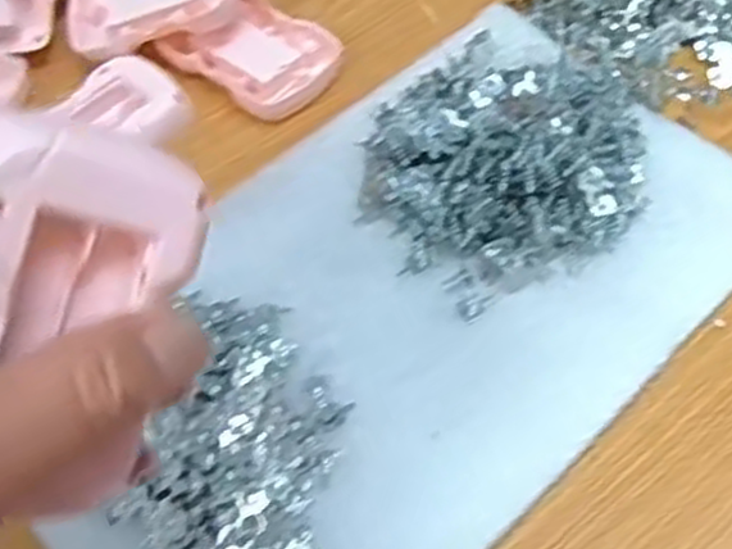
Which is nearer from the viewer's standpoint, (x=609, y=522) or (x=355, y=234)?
(x=609, y=522)

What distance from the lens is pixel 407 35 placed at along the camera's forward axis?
484mm

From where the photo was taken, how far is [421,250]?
38.9cm

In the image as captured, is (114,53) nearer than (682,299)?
No

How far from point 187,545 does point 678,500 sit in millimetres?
171

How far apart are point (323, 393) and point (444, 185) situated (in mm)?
100

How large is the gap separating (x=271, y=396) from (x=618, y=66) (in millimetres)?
234

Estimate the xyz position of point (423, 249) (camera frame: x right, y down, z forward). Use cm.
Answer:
(2.4, -1.0, 38.8)

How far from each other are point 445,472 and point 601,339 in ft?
0.263

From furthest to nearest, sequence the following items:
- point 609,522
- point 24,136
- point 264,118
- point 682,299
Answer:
point 264,118 → point 682,299 → point 609,522 → point 24,136

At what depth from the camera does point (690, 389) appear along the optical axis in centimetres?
35.1

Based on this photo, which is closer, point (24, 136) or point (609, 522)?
point (24, 136)

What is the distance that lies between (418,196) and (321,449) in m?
0.114

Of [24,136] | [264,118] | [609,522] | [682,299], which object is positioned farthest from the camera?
[264,118]

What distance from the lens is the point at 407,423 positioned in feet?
1.154

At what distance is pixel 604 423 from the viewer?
34.5 centimetres

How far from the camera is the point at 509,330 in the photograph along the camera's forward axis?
36.7 cm

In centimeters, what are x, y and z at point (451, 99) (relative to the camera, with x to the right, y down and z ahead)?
(3.8, -7.8, 41.8)

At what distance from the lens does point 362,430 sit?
35.2 cm

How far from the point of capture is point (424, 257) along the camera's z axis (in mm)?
387

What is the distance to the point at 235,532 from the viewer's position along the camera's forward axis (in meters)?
0.333

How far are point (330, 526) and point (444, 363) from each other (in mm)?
74

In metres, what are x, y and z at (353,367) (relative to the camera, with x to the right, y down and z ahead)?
(-0.004, 0.036, 0.368)
